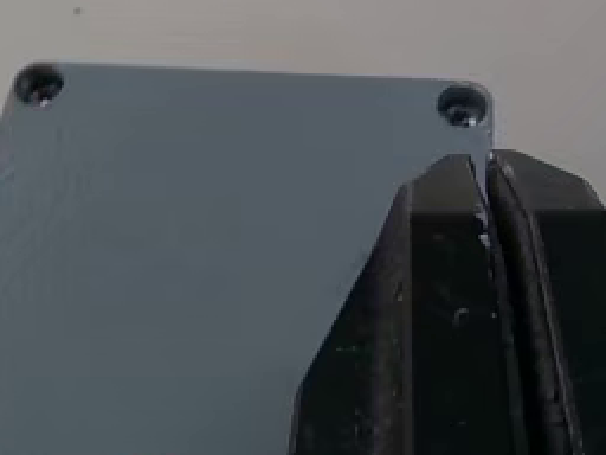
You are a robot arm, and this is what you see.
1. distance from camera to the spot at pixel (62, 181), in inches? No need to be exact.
5 in
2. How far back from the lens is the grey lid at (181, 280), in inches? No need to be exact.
5 in
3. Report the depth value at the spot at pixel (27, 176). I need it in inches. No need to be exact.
6 in
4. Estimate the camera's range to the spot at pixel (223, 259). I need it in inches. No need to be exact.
5 in
